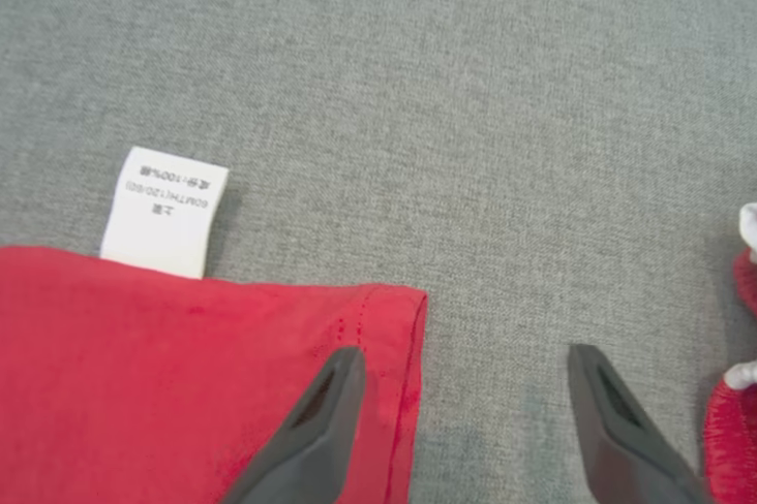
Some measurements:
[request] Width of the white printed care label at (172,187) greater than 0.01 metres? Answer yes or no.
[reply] Yes
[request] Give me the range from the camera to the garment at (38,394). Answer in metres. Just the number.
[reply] 0.12
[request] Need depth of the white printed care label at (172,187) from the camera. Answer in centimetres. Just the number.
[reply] 13
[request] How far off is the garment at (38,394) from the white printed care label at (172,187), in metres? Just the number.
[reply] 0.06
